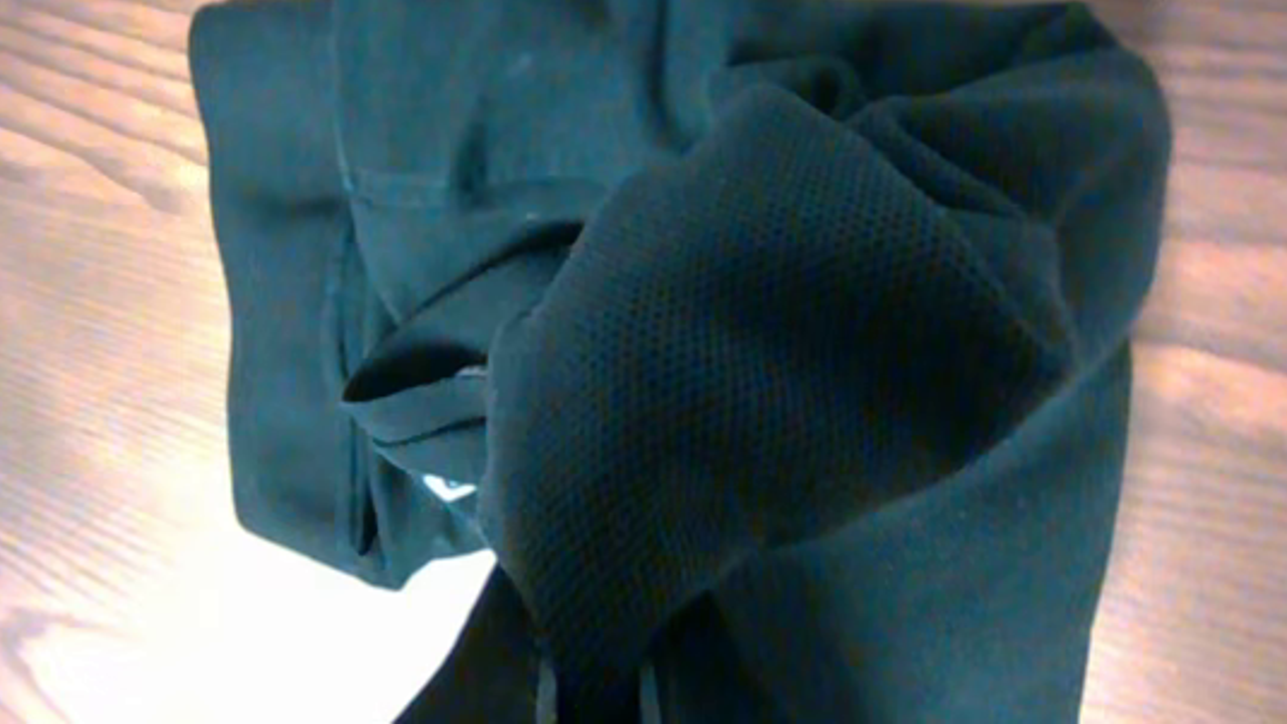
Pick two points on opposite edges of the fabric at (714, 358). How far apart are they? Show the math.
Actual span ≈ 26.2 cm
Edge pixels: (232, 295), (1124, 412)
Span in the image = sqrt((1124 - 232)^2 + (412 - 295)^2) = 900 px
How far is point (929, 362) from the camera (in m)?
0.094
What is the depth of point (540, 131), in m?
0.215
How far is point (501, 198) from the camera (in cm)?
22.1
